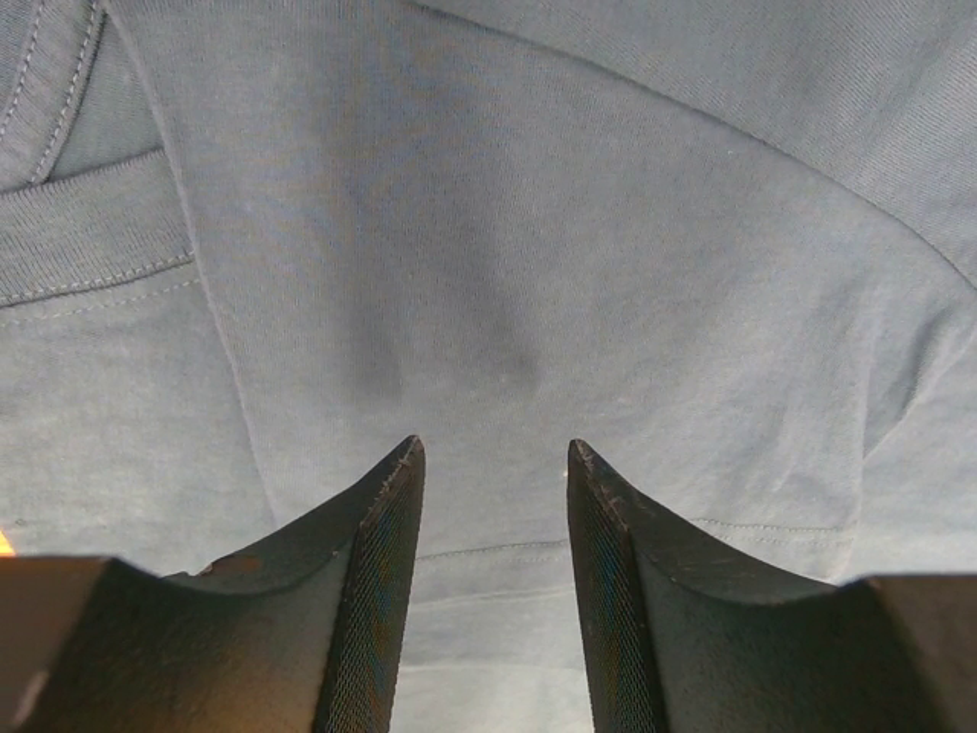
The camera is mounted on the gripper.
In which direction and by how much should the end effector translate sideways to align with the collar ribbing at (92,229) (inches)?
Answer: It's 3.6 inches left.
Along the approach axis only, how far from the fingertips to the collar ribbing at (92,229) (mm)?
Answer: Approximately 28 millimeters.
